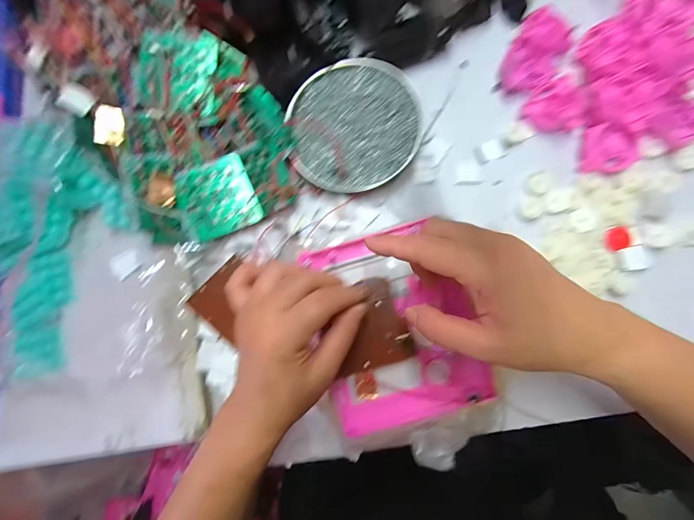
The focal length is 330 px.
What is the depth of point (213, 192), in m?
0.329
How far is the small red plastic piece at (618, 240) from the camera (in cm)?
30.8
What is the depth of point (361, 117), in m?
0.331
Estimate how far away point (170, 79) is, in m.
0.320
